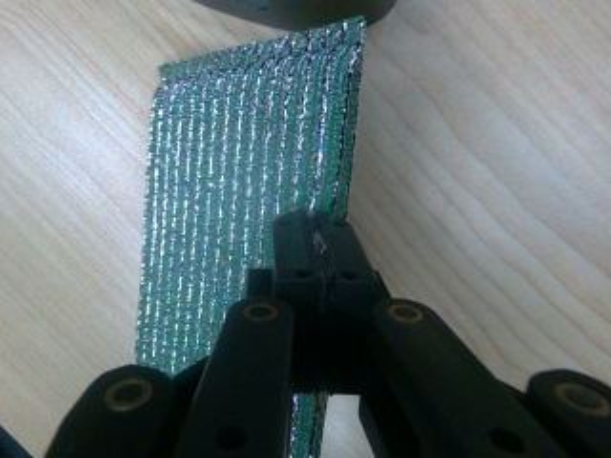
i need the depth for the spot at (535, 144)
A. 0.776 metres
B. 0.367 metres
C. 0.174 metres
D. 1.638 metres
C. 0.174 metres
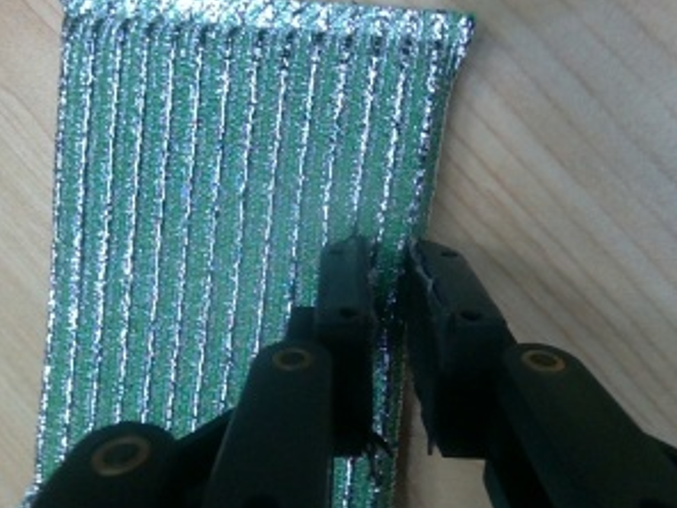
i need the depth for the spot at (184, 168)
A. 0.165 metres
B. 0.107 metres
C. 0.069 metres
B. 0.107 metres
